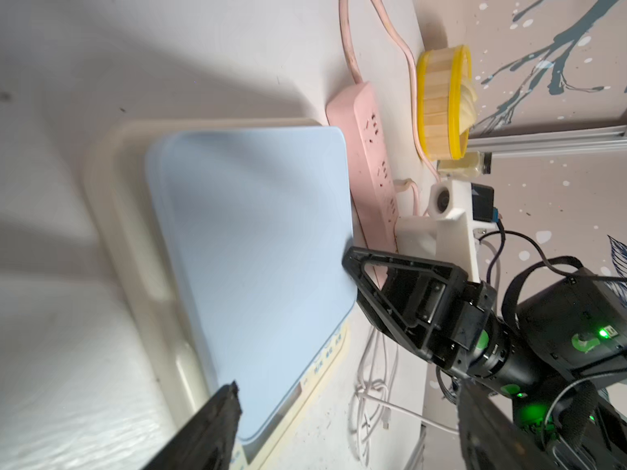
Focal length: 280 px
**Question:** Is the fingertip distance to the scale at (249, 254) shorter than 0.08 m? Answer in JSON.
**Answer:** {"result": true}

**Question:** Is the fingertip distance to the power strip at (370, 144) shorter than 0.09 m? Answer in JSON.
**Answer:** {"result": false}

